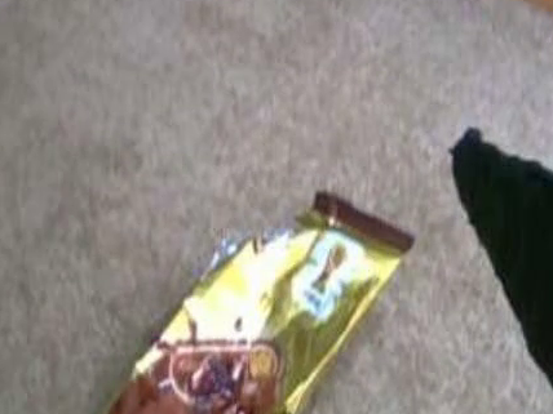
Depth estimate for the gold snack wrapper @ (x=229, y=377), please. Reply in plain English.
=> From the viewpoint of this photo, the gold snack wrapper @ (x=229, y=377) is 0.27 m away.
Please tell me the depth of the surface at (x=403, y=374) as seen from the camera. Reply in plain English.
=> The camera is separated from the surface at (x=403, y=374) by 0.31 m.
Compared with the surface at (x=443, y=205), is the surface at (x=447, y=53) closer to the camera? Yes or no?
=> no
